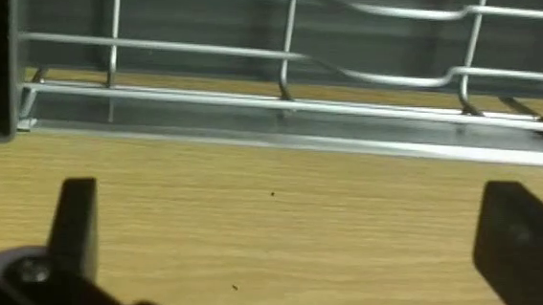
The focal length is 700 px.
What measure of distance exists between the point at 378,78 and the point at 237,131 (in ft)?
0.256

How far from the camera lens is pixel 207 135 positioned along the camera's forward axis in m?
0.291

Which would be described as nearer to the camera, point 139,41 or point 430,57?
point 139,41

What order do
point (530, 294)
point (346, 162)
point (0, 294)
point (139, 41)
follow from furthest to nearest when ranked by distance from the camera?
point (346, 162)
point (139, 41)
point (530, 294)
point (0, 294)

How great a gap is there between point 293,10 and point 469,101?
100 mm

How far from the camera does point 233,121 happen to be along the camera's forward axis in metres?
0.305

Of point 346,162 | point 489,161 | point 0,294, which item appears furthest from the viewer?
point 346,162

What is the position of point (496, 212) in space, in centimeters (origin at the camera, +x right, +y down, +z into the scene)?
(4.8, 1.3, 16.2)

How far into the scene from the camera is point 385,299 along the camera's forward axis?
0.485 metres

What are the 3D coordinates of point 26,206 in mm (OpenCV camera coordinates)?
(-150, 34, 416)

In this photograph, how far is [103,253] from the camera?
1.435ft

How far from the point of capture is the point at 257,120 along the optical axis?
0.310m

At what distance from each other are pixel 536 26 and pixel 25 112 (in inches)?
10.16

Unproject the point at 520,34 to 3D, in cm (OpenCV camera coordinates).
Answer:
(12.4, -6.0, 37.9)

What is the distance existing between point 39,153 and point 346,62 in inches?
7.27

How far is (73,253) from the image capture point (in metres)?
0.121

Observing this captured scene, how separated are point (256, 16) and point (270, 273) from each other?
18.3 cm

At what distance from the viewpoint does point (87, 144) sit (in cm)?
40.7

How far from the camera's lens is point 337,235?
0.461 meters

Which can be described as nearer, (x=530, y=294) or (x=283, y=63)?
(x=530, y=294)

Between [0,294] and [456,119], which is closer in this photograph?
[0,294]

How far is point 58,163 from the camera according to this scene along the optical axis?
1.341 feet

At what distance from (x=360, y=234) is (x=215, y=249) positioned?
0.092 m
